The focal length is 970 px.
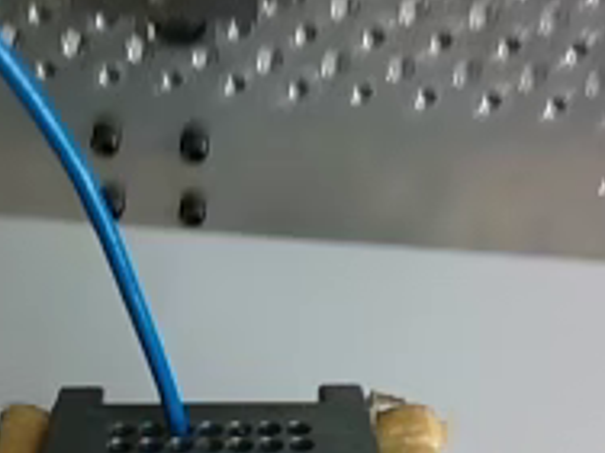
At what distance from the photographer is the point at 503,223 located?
13.79 inches

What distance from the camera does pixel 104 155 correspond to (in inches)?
12.89

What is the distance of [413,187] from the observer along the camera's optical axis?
0.338m

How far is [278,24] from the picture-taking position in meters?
0.293

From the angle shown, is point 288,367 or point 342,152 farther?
point 288,367

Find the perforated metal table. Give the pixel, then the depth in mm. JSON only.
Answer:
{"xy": [548, 20], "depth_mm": 296}

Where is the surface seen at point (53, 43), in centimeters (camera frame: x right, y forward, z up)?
(-7.7, 29.8, 5.6)

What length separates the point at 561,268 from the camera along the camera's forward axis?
0.366 metres

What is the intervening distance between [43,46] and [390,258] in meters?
0.147

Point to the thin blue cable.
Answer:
(62,146)

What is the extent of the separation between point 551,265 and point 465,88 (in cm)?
8.9

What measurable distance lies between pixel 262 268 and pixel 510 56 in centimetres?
12.1

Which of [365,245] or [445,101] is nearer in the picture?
[445,101]

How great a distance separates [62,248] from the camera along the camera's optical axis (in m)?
0.365

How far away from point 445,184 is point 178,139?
92 millimetres

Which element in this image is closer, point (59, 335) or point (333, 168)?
point (333, 168)

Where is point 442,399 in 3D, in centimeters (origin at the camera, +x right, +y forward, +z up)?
(6.0, 42.0, -7.5)

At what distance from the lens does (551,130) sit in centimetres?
32.1

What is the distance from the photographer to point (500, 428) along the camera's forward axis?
437 mm
